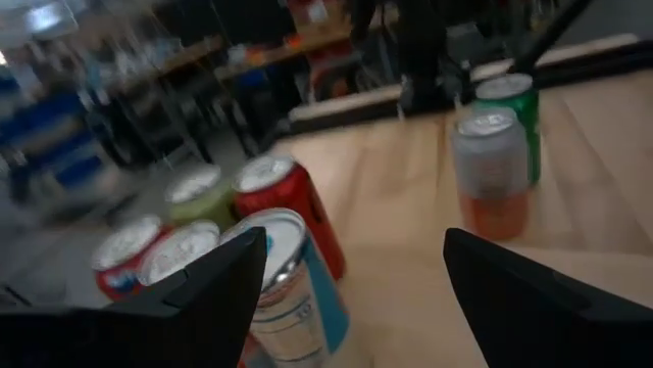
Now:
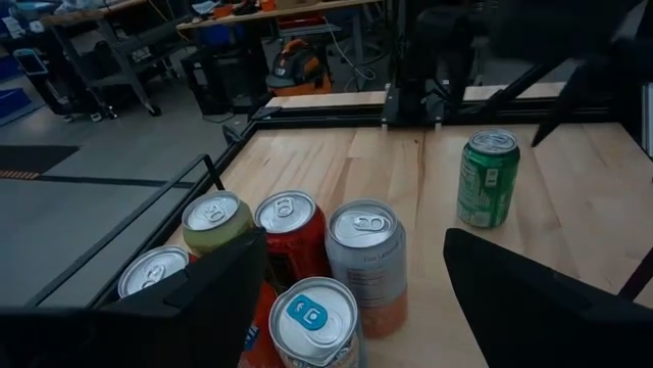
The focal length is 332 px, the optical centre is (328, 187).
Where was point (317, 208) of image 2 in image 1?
[297, 164]
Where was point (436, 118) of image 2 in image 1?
[454, 94]
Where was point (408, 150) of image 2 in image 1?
[427, 133]
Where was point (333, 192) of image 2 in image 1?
[349, 184]
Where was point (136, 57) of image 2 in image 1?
[184, 109]
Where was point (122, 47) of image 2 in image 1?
[172, 102]
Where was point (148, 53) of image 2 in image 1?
[194, 104]
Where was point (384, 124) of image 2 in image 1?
[400, 111]
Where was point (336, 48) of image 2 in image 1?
[364, 71]
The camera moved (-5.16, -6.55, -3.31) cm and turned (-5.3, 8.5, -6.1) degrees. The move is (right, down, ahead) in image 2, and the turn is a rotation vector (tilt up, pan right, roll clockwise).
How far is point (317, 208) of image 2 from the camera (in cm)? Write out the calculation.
Match in image 1: (297, 164)
Lens distortion: small
Without the rotation = (297, 164) rotated by (5.3, -8.5, 6.1) degrees = (250, 126)
Parallax in y = 126 − 208 = -82 px
Pixels from centre = 126 − 187 = -61 px
Depth = (focal length × move down − pixels from centre × move ahead) ÷ parallax = (332 × (-6.55) − (-61) × (-3.31)) ÷ (-82) = (-2174.6 − 201.91) ÷ (-82) = -2376.51 ÷ (-82) = 29.0 cm
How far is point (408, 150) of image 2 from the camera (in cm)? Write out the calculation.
Match in image 1: (427, 133)
Lens distortion: small
Without the rotation = (427, 133) rotated by (5.3, -8.5, 6.1) degrees = (383, 111)
Parallax in y = 111 − 150 = -39 px
Pixels from centre = 111 − 187 = -76 px
Depth = (focal length × move down − pixels from centre × move ahead) ÷ parallax = (332 × (-6.55) − (-76) × (-3.31)) ÷ (-39) = (-2174.6 − 251.56) ÷ (-39) = -2426.16 ÷ (-39) = 62.2 cm
